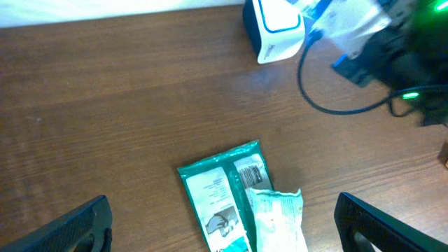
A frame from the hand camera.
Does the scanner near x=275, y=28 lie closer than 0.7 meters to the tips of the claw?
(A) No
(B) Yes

B

